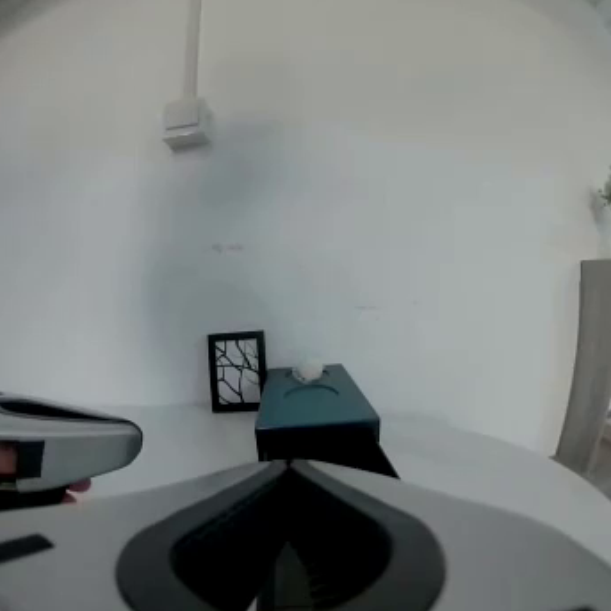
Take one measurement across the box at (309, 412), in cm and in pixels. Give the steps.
Physical size ≈ 15.7 cm
Edge pixels: (258, 407), (380, 421)
Size in pixels = √((380 − 258)² + (421 − 407)²) = 123 px
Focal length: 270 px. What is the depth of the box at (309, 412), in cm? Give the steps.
Distance from the camera = focal length × physical size ÷ size in pixels = 270 × 15.7 ÷ 123 = 34.5 cm
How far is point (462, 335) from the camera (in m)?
0.528
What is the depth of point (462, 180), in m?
0.489
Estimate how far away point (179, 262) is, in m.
0.503
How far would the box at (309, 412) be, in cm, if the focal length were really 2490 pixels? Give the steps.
Distance from the camera = focal length × physical size ÷ size in pixels = 2490 × 15.7 ÷ 123 = 317.8 cm
